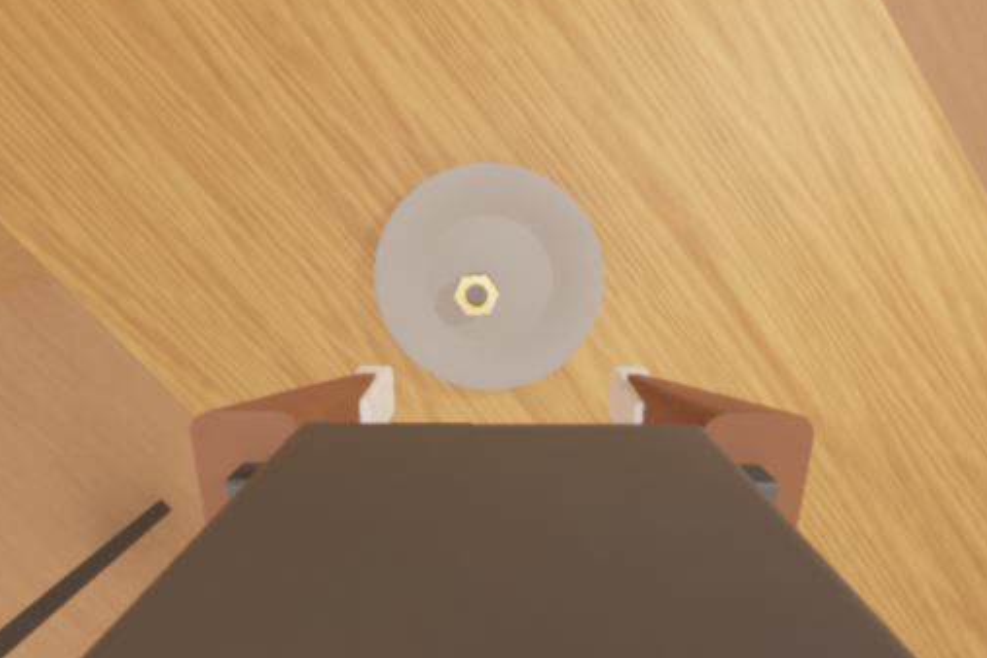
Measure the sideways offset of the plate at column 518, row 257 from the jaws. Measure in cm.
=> right by 1.7
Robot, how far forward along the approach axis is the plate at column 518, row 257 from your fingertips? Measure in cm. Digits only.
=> 30.3
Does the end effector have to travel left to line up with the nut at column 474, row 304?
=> yes
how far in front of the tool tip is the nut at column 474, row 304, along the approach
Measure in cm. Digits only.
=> 29.5
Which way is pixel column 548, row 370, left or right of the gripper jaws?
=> right
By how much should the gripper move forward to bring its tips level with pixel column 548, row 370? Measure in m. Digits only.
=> 0.288
